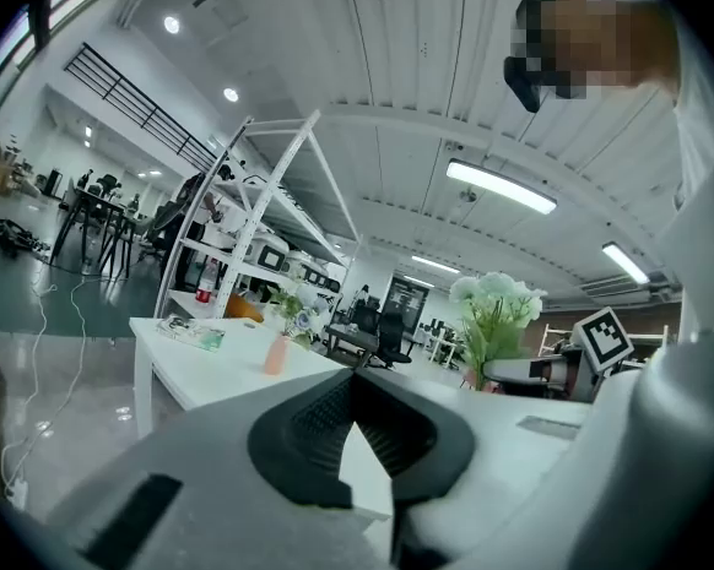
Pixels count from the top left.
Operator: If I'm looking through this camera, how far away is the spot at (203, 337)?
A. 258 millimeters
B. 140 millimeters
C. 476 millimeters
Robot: C
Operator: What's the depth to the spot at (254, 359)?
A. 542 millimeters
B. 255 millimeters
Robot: A
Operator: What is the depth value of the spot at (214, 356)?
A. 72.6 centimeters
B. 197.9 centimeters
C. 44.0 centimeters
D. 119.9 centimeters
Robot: C
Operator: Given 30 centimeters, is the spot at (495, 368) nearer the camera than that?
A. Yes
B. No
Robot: A
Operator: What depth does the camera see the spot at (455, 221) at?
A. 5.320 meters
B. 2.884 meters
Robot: B
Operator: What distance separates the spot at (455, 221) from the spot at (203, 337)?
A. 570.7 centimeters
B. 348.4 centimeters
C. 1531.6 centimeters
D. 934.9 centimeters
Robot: B
